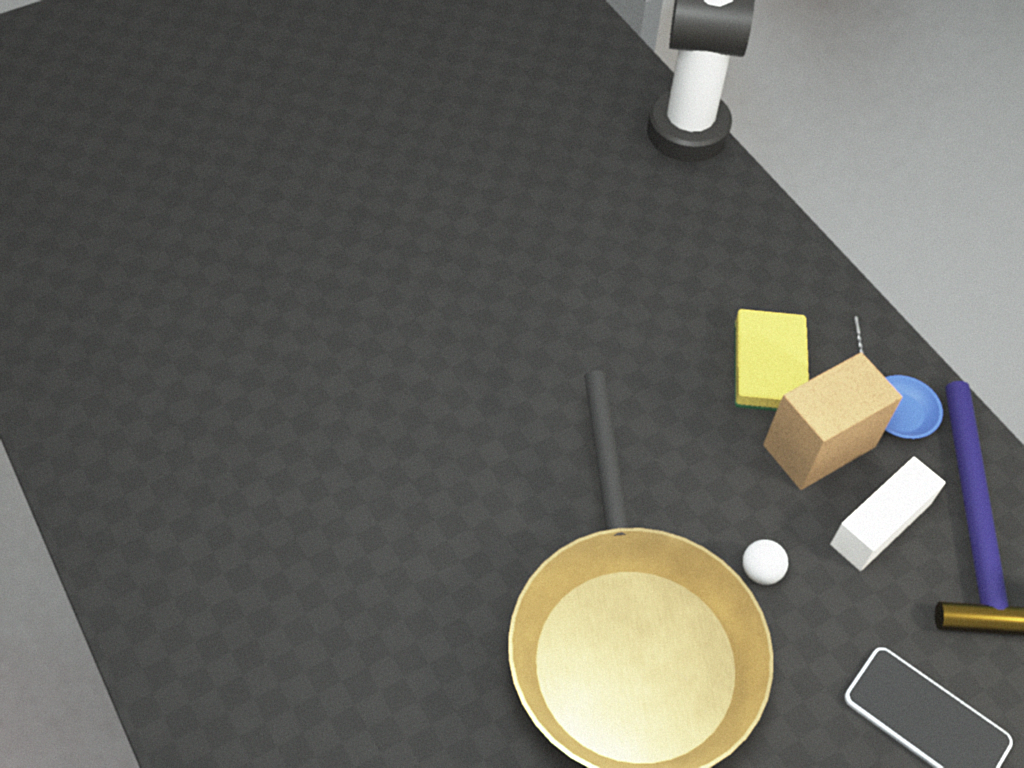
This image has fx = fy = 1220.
How far off is the pan at pixel (x=638, y=639) from whoever took this picture? In m, please. Reply in plain English. -> Close to 1.151 m.
Give me the range from the camera to the ball at pixel (x=765, y=562). In m, please. Reply in plain English. -> Close to 1.159 m.
What's the distance from my viewpoint to the block at pixel (x=887, y=513)? In m, please. Reply in plain English. -> Roughly 1.184 m.
